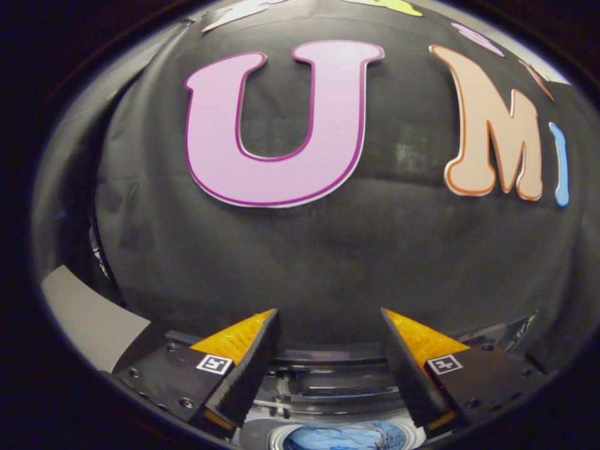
depth of the booth wall at (331,262)
[1] 64.0 centimetres [2] 29.4 centimetres
[2]
Is the spot at pixel (332,307) further back in the scene than the spot at pixel (249,92)?
[1] No [2] Yes
[2]
What's the camera's distance to the spot at pixel (345,198)?
[1] 25.6 centimetres [2] 40.8 centimetres [3] 65.0 centimetres
[1]
What is the depth separation between the spot at pixel (304,104) and the spot at pixel (494,292), the farther of the two?
[1] 3.6 centimetres [2] 2.3 centimetres [3] 5.7 centimetres
[3]
